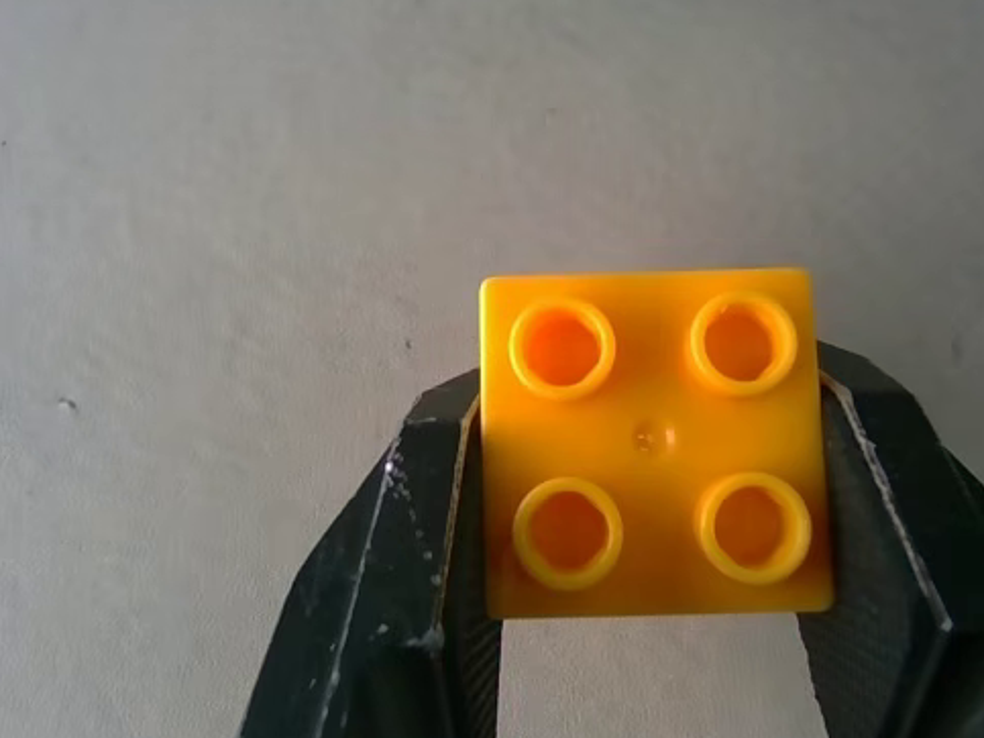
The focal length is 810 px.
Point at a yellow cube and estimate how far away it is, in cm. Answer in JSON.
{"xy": [657, 488], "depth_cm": 7.8}
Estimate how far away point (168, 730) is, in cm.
11.1
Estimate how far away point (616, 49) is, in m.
0.137
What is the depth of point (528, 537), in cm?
7.6
